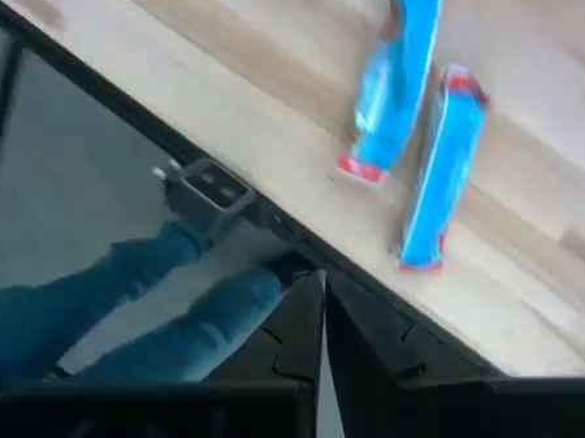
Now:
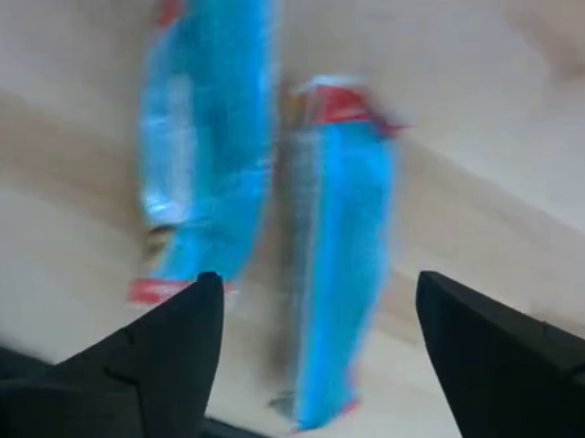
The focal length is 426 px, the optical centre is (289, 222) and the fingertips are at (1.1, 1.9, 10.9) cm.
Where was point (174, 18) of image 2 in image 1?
[391, 36]
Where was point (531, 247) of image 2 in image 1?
[568, 188]
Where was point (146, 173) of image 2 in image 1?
[359, 105]
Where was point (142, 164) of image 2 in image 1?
[358, 101]
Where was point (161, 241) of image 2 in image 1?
[358, 139]
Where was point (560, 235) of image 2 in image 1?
out of view
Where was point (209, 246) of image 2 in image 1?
[380, 146]
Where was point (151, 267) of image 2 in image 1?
[350, 153]
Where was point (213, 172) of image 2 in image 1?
[390, 109]
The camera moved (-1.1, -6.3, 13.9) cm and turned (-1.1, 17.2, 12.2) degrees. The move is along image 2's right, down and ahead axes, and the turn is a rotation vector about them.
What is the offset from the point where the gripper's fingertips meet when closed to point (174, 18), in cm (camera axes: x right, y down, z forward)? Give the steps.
Match in image 1: (391, 36)
Lens distortion: small
With the camera's turn undone = (391, 36) rotated by (1.1, -17.2, -12.2) degrees = (220, 25)
Parallax in x = 220 − 174 = 46 px
Pixels from centre = 220 − 289 = -69 px
Depth = (focal length × move right − pixels from centre × move ahead) ÷ parallax = (426 × (-1.1) − (-69) × 13.9) ÷ 46 = (-468.6 − (-959.1)) ÷ 46 = 490.5 ÷ 46 = 10.7 cm
Right of the camera = (x − centre x) × depth ÷ focal length = (174 − 289) × 10.7 ÷ 426 = -2.9 cm
Down from the camera = (y − centre y) × depth ÷ focal length = (18 − 222) × 10.7 ÷ 426 = -5.1 cm
From the fingertips = (right, down, depth) − fingertips = (-2.9, -5.1, 10.7) − (1.1, 1.9, 10.9) = (-4.0, -7.0, -0.2) cm
Would closing now pinch that exact spot? no
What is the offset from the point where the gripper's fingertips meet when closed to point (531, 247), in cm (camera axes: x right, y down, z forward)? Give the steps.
Match in image 1: (568, 188)
Lens distortion: small
With the camera's turn undone = (568, 188) rotated by (1.1, -17.2, -12.2) degrees = (401, 146)
Parallax in x = 401 − 531 = -130 px
Pixels from centre = 401 − 289 = 112 px
Depth = (focal length × move right − pixels from centre × move ahead) ÷ parallax = (426 × (-1.1) − 112 × 13.9) ÷ (-130) = (-468.6 − 1556.8) ÷ (-130) = -2025.4 ÷ (-130) = 15.6 cm
Right of the camera = (x − centre x) × depth ÷ focal length = (531 − 289) × 15.6 ÷ 426 = 8.9 cm
Down from the camera = (y − centre y) × depth ÷ focal length = (247 − 222) × 15.6 ÷ 426 = 0.9 cm
From the fingertips = (right, down, depth) − fingertips = (8.9, 0.9, 15.6) − (1.1, 1.9, 10.9) = (7.8, -1.0, 4.7) cm
Would closing now pinch that exact spot? no
